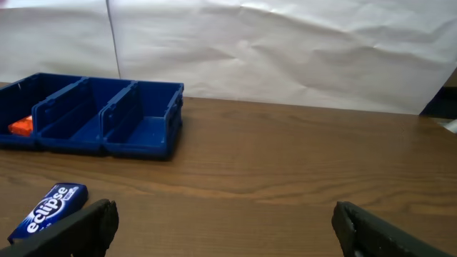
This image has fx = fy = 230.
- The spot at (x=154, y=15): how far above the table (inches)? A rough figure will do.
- 8 in
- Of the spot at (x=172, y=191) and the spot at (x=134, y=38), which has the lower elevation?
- The spot at (x=172, y=191)
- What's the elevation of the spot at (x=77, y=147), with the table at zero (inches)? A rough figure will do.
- 1 in
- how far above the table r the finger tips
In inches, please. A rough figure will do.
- 7 in
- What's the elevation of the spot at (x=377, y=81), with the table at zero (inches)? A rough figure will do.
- 3 in
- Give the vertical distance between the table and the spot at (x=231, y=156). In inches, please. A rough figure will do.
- 0 in
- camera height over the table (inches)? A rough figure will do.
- 10 in
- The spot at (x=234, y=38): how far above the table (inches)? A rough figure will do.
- 6 in
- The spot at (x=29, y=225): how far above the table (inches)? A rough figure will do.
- 1 in
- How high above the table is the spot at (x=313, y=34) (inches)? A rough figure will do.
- 7 in
